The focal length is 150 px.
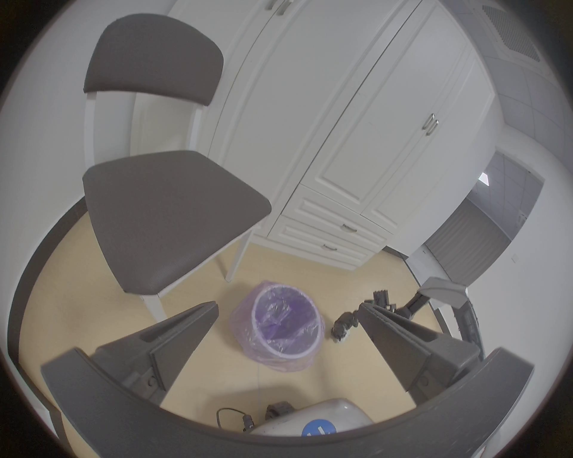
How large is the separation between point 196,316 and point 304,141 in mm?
634

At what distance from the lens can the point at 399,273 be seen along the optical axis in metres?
1.693

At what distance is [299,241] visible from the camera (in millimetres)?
911

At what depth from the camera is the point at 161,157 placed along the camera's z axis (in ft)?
1.083

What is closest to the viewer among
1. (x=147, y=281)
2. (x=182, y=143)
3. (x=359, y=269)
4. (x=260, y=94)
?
(x=147, y=281)

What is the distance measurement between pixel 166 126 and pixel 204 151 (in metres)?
0.195

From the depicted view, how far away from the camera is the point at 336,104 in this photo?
1.503ft

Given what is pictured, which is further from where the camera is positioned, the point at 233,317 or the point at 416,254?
the point at 416,254

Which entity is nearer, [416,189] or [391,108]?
[391,108]

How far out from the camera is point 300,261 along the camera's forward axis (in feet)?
3.252

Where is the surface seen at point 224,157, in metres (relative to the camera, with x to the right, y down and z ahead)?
(-0.248, -0.296, 0.566)

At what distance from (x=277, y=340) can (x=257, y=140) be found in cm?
66.4

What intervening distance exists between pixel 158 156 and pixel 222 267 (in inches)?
20.98

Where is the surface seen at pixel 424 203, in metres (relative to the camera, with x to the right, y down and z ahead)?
(0.895, -0.172, 0.784)

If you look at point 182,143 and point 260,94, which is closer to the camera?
point 260,94

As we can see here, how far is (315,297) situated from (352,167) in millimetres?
706

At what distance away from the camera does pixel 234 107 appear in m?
0.443

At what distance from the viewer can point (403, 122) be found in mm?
485

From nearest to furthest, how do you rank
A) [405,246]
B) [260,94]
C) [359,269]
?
[260,94] < [359,269] < [405,246]

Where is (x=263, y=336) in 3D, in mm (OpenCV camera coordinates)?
(-58, 272, 344)

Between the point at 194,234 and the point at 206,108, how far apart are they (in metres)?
0.511

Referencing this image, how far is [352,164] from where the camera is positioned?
62.2 centimetres

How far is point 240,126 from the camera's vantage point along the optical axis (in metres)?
0.494
